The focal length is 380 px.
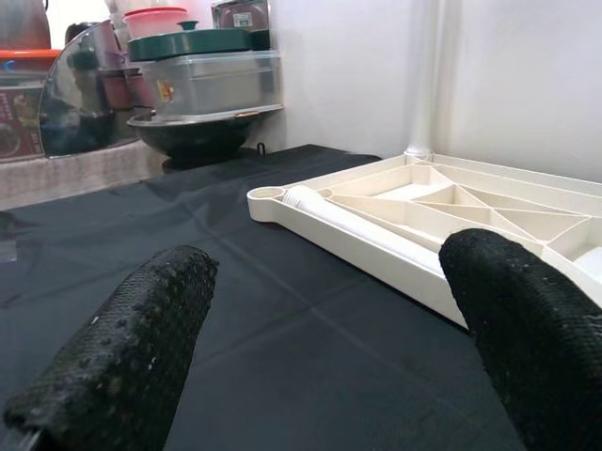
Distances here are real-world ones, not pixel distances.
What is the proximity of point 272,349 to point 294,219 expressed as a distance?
0.23 metres

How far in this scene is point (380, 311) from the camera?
1.103ft

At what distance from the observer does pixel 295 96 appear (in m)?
0.98

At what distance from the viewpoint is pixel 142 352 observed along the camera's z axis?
0.06m

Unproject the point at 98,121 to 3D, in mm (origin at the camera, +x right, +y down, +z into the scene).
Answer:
(-622, -305, 1140)

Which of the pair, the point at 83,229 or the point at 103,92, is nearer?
the point at 83,229

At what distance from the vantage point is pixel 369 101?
811 mm

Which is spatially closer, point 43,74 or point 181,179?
point 181,179

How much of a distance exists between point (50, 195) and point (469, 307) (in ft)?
4.04

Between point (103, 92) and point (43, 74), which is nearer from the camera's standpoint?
point (43, 74)

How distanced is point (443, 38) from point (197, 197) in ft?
1.67

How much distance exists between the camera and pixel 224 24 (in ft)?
3.64

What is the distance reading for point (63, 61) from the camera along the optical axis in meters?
1.03

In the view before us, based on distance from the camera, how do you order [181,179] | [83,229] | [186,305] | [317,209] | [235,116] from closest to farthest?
[186,305]
[317,209]
[83,229]
[181,179]
[235,116]

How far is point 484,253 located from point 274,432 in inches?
7.79

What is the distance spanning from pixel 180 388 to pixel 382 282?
1.059 feet

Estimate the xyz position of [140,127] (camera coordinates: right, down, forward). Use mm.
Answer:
(-403, -235, 931)

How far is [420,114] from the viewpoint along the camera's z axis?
0.71 metres

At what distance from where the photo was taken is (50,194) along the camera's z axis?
1060 mm

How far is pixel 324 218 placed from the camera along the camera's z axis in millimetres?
459

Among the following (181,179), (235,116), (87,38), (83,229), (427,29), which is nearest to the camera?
(83,229)

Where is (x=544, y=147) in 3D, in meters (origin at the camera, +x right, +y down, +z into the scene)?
(0.375, -0.116, 0.586)

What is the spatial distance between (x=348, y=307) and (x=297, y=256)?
117 mm
